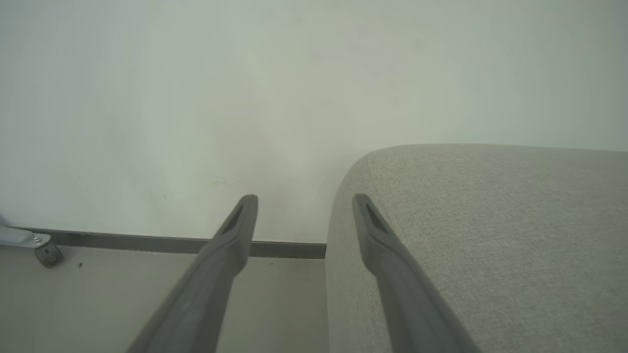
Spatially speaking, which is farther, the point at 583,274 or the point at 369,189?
the point at 369,189

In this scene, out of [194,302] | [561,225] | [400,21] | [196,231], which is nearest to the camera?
[194,302]

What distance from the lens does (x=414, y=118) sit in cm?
40.9

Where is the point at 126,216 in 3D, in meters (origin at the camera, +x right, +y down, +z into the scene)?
(-0.439, 0.050, 0.549)

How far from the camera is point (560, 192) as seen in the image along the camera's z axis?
210 millimetres

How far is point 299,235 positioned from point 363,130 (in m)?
0.28

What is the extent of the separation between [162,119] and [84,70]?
0.15 meters

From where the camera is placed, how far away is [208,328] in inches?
2.54

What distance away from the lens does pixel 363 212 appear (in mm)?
103

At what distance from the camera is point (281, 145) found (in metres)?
0.45

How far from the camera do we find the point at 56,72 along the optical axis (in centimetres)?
39.0

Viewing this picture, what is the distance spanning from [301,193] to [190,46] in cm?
31.2

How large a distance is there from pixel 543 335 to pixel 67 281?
0.79 m

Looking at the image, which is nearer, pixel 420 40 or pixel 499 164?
pixel 499 164

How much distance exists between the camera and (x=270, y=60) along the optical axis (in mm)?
373

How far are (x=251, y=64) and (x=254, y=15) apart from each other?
6.6 cm

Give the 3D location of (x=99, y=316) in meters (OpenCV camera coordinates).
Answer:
(-0.428, 0.242, 0.454)

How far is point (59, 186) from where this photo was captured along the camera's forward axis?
1.679 ft

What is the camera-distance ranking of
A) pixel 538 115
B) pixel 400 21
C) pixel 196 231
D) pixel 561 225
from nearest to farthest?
pixel 561 225, pixel 400 21, pixel 538 115, pixel 196 231

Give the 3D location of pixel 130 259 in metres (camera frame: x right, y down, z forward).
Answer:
(-0.453, 0.158, 0.577)

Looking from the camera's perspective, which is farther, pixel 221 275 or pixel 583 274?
pixel 583 274

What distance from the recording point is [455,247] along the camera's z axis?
178 mm

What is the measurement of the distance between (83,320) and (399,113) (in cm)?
71.0
